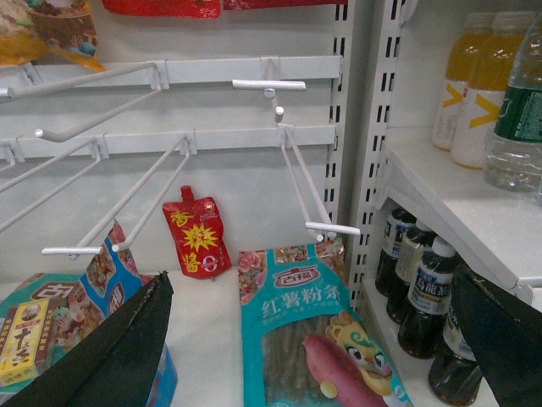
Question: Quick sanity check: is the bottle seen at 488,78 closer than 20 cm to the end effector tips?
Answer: no

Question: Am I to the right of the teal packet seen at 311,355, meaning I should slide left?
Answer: no

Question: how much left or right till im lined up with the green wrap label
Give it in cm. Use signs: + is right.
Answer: +25.1

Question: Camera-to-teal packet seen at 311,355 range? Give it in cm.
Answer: 43.3

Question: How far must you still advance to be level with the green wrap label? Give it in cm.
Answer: 28.6

